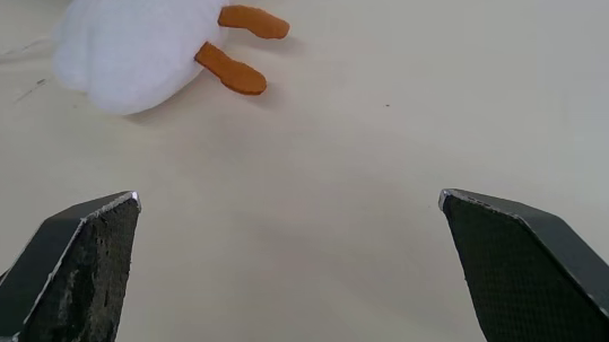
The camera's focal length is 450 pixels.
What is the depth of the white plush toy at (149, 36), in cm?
20.9
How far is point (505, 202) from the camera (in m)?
0.085
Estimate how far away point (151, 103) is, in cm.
19.3
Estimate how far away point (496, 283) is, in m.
0.080
